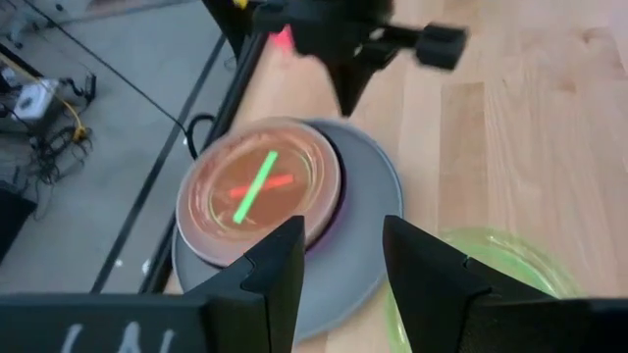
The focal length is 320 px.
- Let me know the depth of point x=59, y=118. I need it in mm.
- ~2381 millimeters
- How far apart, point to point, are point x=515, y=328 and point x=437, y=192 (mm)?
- ~304 millimeters
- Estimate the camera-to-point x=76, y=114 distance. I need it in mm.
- ~2376 millimeters
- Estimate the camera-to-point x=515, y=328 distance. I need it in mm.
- ~47 millimeters
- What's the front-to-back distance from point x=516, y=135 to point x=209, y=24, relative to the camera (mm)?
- ~2178 millimeters
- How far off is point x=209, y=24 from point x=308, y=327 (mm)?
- ~2757 millimeters
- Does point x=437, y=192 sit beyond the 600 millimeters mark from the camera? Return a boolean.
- False
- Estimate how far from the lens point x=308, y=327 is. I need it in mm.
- ~286 millimeters
